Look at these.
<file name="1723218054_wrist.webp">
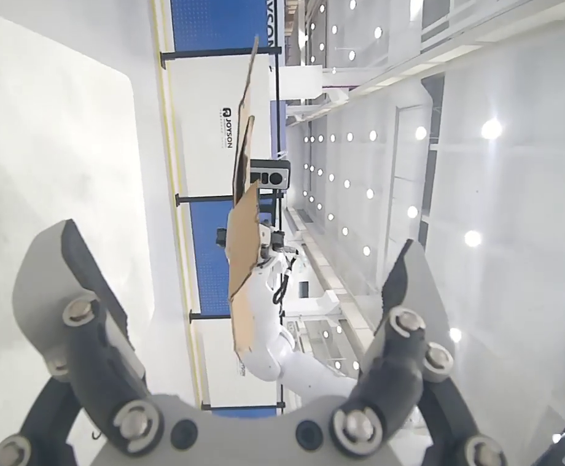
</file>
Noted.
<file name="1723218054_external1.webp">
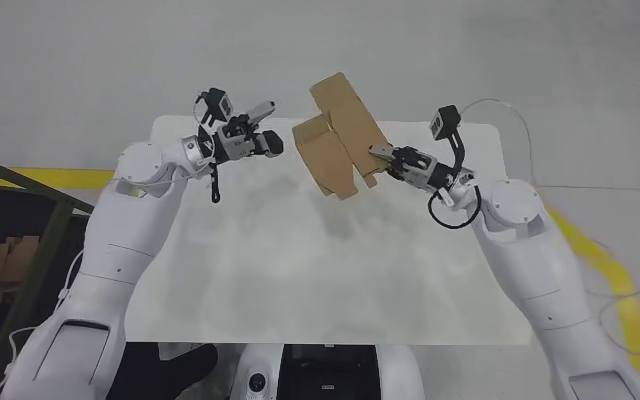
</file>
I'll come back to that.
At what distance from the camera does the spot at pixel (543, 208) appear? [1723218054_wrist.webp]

The estimated depth of the spot at pixel (543, 208) from the camera is 12.6 feet.

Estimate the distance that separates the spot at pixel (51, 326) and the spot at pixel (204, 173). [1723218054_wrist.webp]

The Euclidean distance from the spot at pixel (51, 326) to the spot at pixel (204, 173) measures 10.6 feet.

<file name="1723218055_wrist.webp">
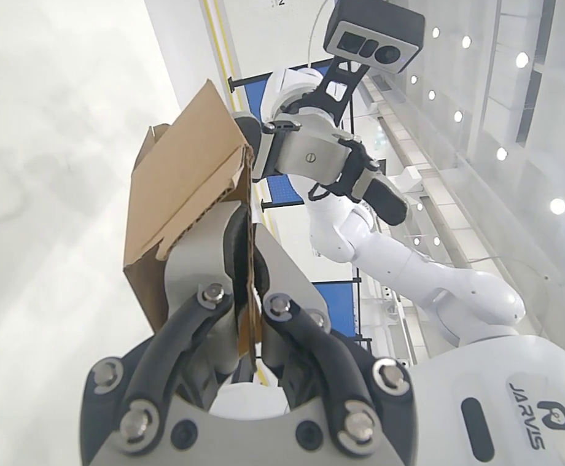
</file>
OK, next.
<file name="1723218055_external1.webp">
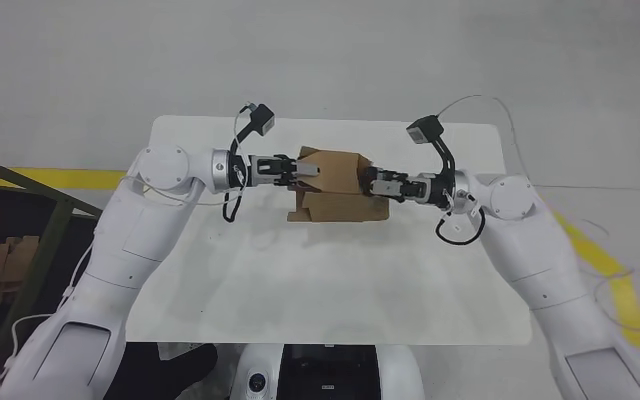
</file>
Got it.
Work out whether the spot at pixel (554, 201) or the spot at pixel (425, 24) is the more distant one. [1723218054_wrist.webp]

Of the pair the spot at pixel (554, 201) and the spot at pixel (425, 24), the one farther out is the spot at pixel (425, 24).

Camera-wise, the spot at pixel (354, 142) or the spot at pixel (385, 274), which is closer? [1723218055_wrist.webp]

Of the spot at pixel (354, 142) and the spot at pixel (385, 274), the lower depth value goes to the spot at pixel (354, 142).

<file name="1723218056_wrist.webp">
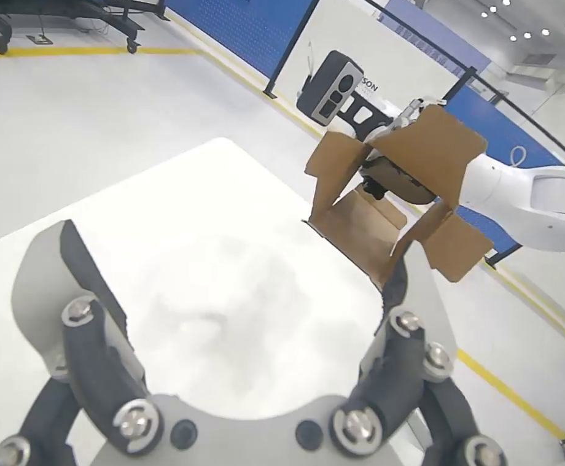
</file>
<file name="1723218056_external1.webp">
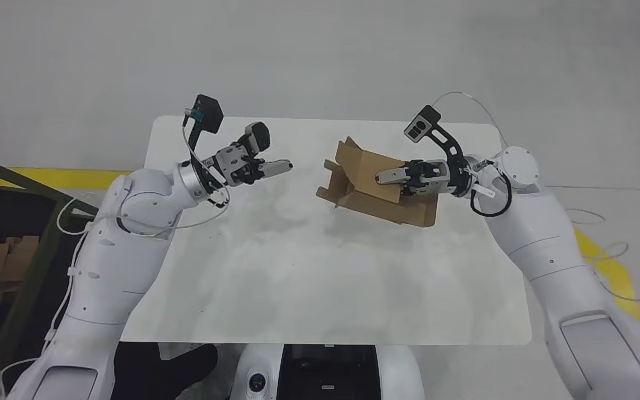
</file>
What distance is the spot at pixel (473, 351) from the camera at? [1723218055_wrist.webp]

Measured from the camera, the spot at pixel (473, 351) is 1.4 feet away.

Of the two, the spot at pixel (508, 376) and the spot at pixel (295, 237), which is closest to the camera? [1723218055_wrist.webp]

Of the spot at pixel (508, 376) and the spot at pixel (295, 237), the one in front from the camera's view is the spot at pixel (508, 376).

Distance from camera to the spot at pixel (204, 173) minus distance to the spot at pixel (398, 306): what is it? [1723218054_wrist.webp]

Relative to the spot at pixel (398, 306), the spot at pixel (204, 173) is further back by 10.0 feet.

